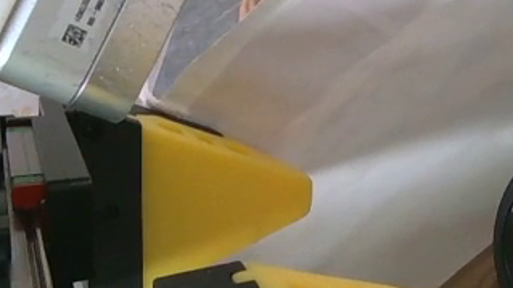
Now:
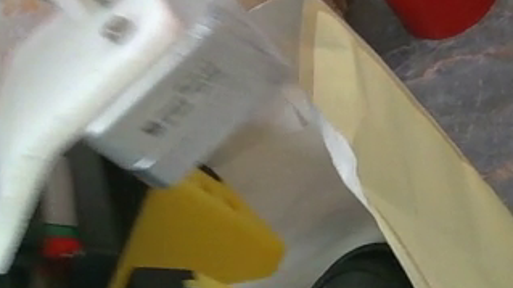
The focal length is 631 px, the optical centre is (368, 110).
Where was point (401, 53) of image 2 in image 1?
hidden
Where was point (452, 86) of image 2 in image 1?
out of view
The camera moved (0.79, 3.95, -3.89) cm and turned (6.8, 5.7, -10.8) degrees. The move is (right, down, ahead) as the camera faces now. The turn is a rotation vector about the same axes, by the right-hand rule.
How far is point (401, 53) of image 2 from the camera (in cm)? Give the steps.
In image 1: hidden, so can't triangulate
Estimated depth: about 53.0 cm
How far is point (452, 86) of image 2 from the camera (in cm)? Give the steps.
In image 1: out of view, so can't triangulate
Estimated depth: about 48.7 cm
